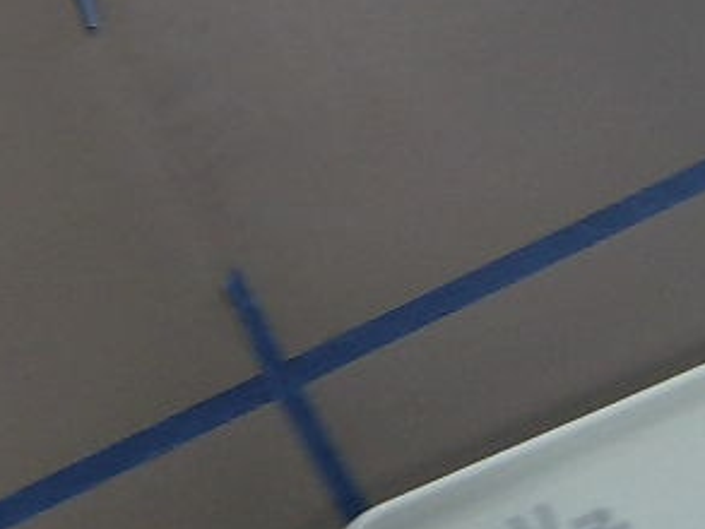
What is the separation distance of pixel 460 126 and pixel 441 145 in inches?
0.41

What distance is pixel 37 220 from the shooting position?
1.224 feet

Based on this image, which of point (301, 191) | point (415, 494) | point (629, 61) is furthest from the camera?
point (629, 61)

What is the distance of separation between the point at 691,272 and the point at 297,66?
0.501 feet

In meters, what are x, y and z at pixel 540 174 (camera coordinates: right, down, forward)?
(0.065, -0.032, 0.402)

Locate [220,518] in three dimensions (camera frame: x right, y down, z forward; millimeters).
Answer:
(-42, 79, 356)

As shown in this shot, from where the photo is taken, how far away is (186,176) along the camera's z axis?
38.4 cm

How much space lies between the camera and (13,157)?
378 millimetres

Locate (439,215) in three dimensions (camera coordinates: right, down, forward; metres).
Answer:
(0.030, -0.017, 0.393)

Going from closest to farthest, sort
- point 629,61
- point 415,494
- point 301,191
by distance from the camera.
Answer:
1. point 415,494
2. point 301,191
3. point 629,61

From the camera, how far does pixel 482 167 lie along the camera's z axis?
1.311ft

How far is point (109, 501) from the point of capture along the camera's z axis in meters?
0.353

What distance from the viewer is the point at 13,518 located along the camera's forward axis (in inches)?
13.65

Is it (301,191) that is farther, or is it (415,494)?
(301,191)

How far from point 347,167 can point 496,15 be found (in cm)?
8.3

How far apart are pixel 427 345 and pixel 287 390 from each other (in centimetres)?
4.9

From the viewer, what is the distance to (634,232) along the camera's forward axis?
40.0 centimetres

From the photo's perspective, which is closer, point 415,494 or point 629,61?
point 415,494

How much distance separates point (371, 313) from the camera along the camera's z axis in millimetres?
380

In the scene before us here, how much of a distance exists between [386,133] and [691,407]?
134mm

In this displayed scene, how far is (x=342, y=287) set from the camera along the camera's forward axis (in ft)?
1.251

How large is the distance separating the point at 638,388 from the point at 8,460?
0.675 feet

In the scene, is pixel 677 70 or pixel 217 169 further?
pixel 677 70
